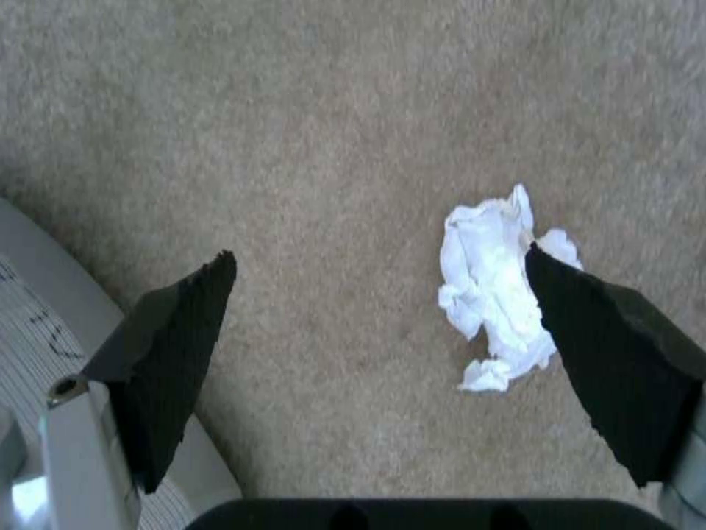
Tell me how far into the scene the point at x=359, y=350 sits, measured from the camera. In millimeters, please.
The point at x=359, y=350 lies at roughly 245 millimetres from the camera.
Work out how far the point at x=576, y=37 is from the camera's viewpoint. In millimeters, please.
The image puts the point at x=576, y=37 at a depth of 194 millimetres.
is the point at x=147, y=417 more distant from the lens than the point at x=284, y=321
no
